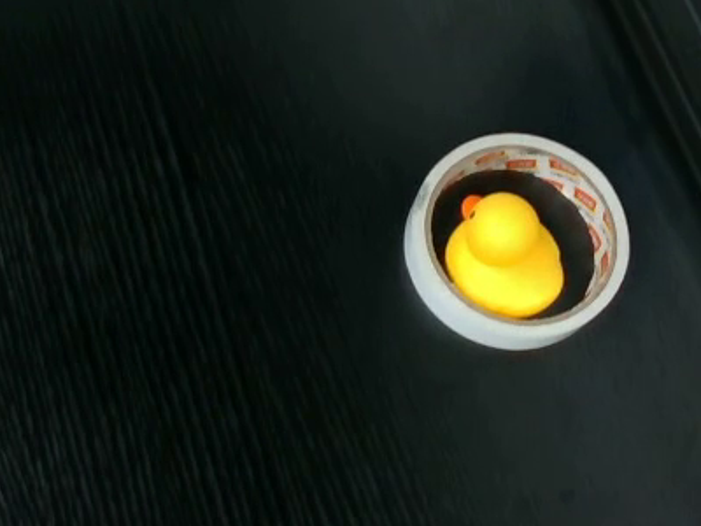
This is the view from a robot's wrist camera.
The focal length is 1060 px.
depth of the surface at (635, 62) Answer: approximately 52.9 cm
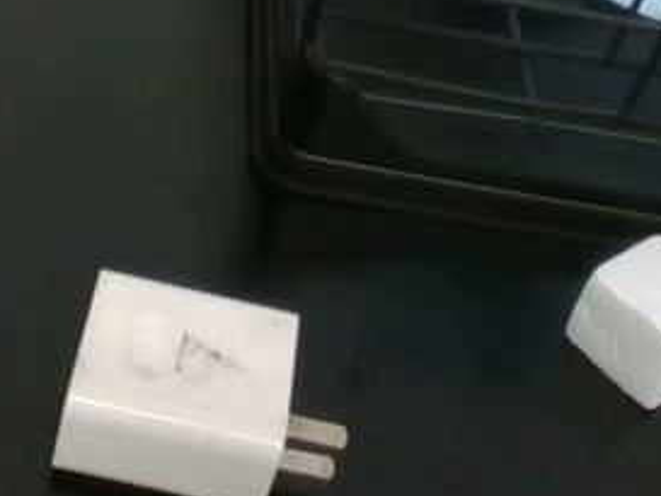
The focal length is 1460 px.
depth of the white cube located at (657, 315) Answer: approximately 42.9 cm
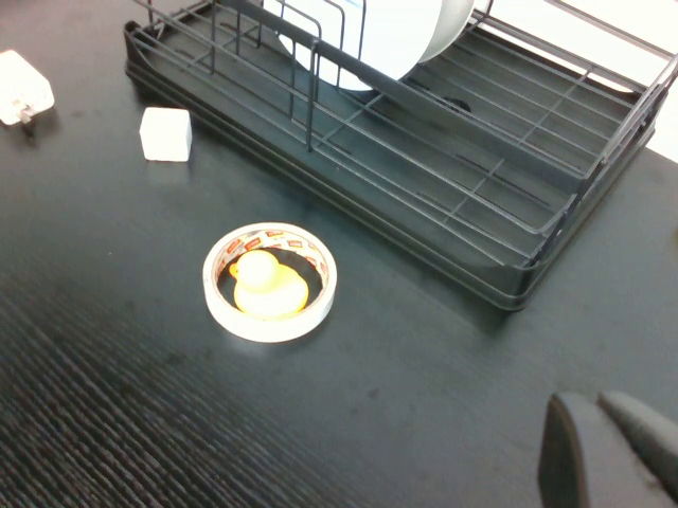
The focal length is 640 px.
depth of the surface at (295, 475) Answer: approximately 38.5 cm
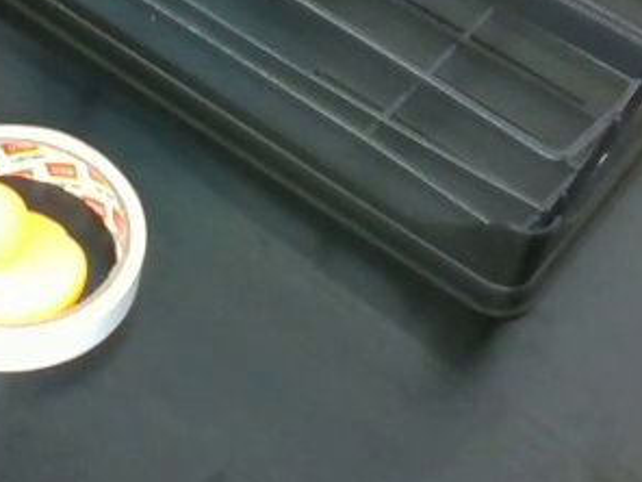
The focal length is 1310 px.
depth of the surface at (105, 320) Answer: approximately 43.8 cm
